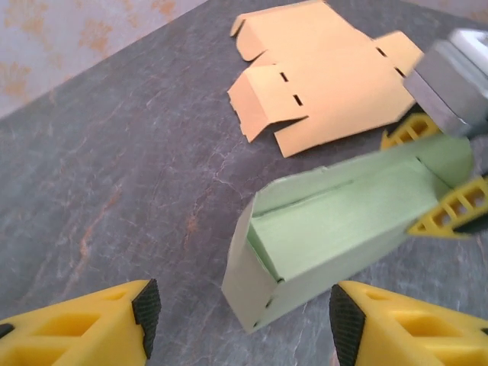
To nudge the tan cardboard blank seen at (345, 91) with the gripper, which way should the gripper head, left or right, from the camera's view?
right
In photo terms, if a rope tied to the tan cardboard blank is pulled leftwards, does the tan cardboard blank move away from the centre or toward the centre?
toward the centre
